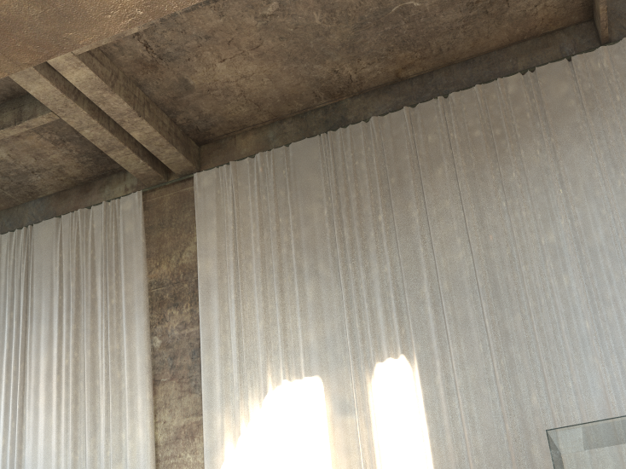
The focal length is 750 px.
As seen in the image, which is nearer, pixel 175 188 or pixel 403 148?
pixel 403 148

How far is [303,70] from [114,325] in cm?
543

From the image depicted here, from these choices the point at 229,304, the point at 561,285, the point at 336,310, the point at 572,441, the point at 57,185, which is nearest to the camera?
the point at 561,285

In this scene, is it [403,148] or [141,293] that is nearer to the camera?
[403,148]

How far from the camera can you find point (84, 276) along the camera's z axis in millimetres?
14023

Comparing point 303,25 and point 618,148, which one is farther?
point 303,25

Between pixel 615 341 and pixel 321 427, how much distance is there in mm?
4377

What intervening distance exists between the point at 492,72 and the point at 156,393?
7.72 meters

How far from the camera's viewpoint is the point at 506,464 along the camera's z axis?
9.77 meters

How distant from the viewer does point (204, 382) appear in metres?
12.1

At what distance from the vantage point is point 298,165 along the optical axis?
13118 millimetres

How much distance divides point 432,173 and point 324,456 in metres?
4.75

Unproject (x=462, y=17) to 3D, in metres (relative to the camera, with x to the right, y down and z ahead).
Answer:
(2.34, -3.35, 12.00)

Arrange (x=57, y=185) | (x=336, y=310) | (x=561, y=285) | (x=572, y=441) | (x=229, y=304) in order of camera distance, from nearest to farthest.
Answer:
1. (x=561, y=285)
2. (x=336, y=310)
3. (x=229, y=304)
4. (x=57, y=185)
5. (x=572, y=441)

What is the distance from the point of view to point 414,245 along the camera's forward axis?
11.7 m

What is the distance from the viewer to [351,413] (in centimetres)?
1094

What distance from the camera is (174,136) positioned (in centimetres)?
1355

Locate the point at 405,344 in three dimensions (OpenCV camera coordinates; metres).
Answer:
(1.38, 1.64, 11.07)

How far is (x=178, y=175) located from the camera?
559 inches

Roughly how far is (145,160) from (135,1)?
1020 centimetres

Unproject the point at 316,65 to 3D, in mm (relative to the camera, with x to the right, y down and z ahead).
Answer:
(77, -2743, 12691)

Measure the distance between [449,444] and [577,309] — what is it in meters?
2.62

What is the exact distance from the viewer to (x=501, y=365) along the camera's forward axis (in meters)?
10.3
